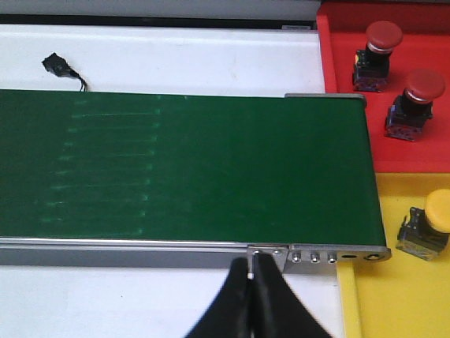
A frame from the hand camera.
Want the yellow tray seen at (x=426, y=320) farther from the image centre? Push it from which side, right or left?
left

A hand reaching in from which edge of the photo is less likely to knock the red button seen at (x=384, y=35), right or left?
left

